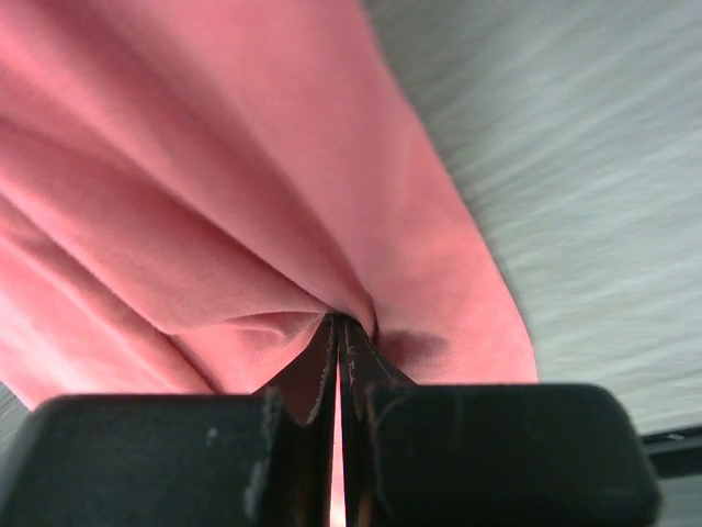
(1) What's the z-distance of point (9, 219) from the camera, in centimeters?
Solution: 14.3 cm from the camera.
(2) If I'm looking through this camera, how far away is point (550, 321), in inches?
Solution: It's about 5.3 in away.
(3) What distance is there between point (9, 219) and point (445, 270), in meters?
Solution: About 0.144 m, straight-line.
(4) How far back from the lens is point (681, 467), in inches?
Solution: Looks like 6.8 in.
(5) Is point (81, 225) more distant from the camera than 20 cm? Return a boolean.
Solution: false
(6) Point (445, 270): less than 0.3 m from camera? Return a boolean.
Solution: true
